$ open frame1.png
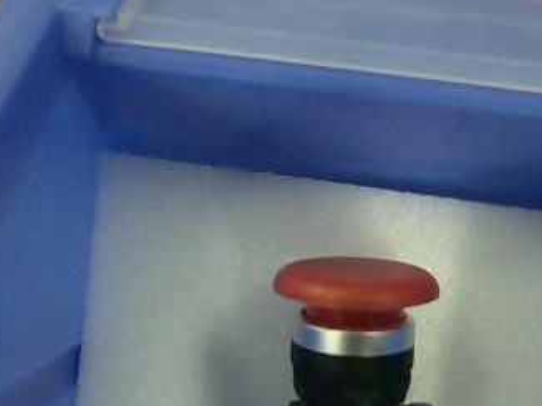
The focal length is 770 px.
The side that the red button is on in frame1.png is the right.
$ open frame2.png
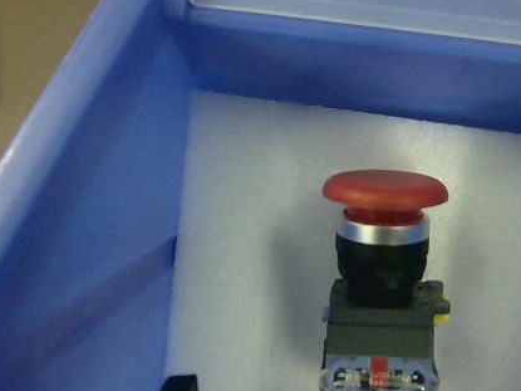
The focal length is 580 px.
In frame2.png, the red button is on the right.
